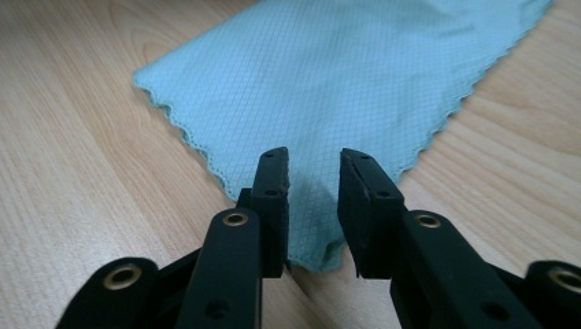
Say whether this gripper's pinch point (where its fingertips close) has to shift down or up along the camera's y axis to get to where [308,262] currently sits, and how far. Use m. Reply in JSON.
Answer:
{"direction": "down", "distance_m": 0.025}

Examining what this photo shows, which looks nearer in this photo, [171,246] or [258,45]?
[171,246]

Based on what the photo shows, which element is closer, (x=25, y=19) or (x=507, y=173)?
(x=507, y=173)

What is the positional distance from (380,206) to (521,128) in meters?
0.117

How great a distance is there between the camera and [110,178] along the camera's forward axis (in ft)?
0.382

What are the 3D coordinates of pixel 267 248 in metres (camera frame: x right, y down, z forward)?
(-0.005, 0.020, 0.072)

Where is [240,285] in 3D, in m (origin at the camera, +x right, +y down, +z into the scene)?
(-0.008, 0.021, 0.050)

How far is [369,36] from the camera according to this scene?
0.170 meters

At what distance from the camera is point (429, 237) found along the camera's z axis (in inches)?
2.42

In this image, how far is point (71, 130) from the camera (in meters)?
0.127

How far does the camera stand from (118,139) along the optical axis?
0.126m

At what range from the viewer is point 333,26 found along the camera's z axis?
17.0cm

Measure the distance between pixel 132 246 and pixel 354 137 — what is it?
95 millimetres

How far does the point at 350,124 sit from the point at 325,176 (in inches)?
1.55

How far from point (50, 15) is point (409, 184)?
21.0cm

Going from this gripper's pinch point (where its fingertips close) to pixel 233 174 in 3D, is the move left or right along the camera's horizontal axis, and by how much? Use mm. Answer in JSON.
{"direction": "left", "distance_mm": 29}

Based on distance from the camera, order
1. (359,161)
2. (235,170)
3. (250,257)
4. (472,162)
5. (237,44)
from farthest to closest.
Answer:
(237,44)
(472,162)
(235,170)
(359,161)
(250,257)

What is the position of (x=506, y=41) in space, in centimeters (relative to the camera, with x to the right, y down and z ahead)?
(12.7, -7.2, 17.3)

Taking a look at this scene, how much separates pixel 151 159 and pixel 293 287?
76 mm

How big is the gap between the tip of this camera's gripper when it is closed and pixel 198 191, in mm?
45

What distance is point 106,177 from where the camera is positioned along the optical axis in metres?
0.117

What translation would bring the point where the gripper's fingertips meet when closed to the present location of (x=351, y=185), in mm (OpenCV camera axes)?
(8, -1, -29)

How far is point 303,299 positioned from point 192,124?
0.084 m

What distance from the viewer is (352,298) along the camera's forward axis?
99mm

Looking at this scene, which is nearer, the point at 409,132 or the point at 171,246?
the point at 171,246

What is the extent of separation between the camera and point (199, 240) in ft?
0.348

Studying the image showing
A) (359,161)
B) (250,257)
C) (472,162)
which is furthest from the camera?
(472,162)
